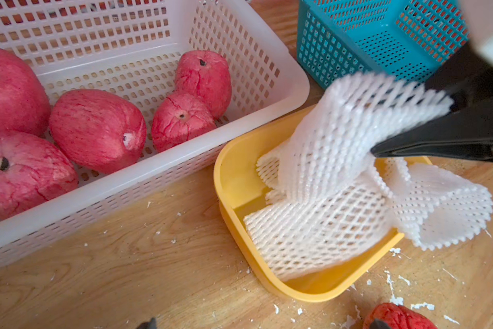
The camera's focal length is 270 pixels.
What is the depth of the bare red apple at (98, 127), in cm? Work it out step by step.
Real size ≈ 6.5 cm
Edge pixels: (84, 165), (111, 94)
Apparent size = √((111 - 84)² + (165 - 94)²) = 76 px
Distance = focal length · real size / apparent size = 270 · 6.5 / 76 = 23.1 cm
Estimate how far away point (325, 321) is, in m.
0.270
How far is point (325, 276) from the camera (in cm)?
24.9
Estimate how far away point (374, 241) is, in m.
0.233
